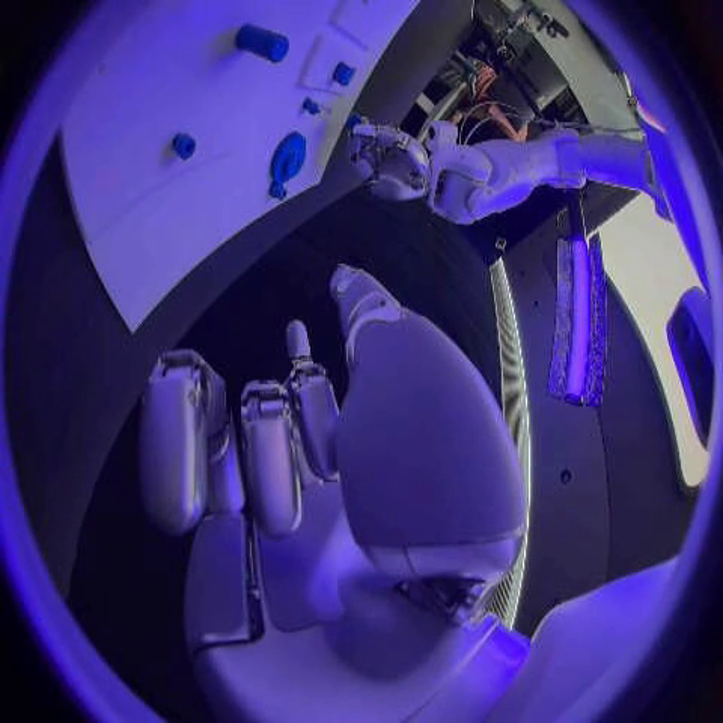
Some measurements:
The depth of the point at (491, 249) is 2250 millimeters.
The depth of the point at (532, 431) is 1107 millimeters.
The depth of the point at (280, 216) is 339 millimeters.
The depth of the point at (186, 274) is 184 millimeters.
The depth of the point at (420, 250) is 1360 millimeters.
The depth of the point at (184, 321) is 238 millimeters.
